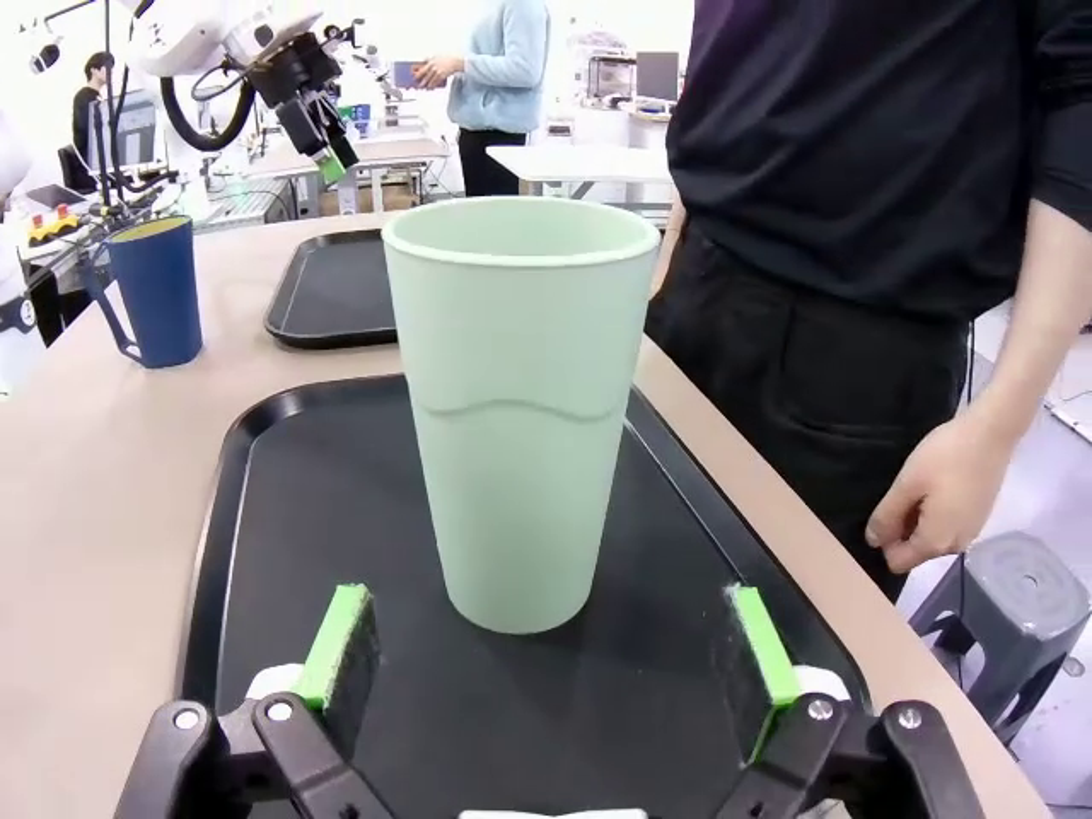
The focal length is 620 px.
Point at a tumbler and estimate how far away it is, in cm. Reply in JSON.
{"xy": [519, 412], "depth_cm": 18.2}
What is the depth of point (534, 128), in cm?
202.1
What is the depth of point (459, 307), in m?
0.16
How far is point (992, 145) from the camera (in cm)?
29.8
